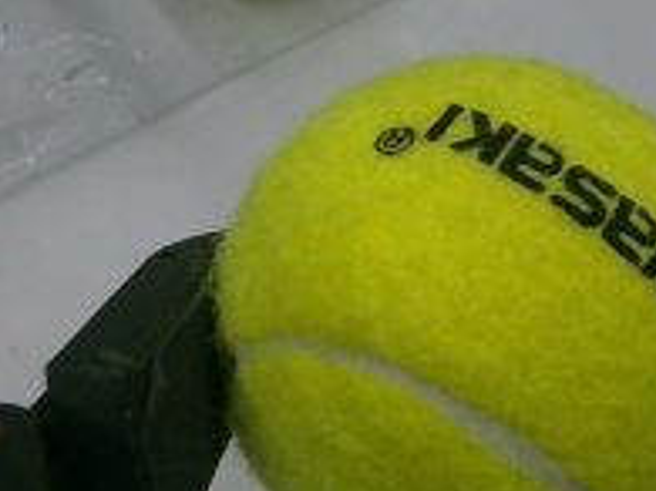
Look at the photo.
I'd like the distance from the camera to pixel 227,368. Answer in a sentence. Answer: The depth is 3.4 inches.
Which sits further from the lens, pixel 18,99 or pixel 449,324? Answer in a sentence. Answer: I'd go with pixel 18,99.
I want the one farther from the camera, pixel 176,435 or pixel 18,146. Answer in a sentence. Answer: It's pixel 18,146.
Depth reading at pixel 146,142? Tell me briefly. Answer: Close to 10.3 inches.
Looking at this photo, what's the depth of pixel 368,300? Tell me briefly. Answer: 2.7 inches or so.
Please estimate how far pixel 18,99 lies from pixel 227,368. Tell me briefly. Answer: Best guess: 8.8 inches.
